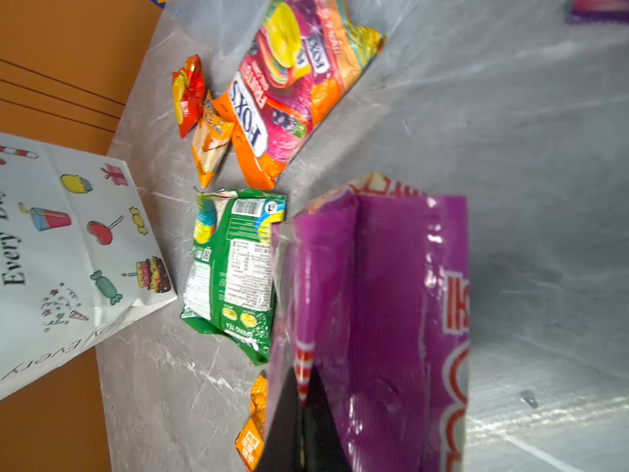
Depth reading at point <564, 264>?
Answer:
145 millimeters
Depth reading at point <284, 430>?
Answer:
66 millimeters
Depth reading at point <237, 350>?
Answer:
299 millimeters
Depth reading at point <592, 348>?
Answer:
139 millimeters
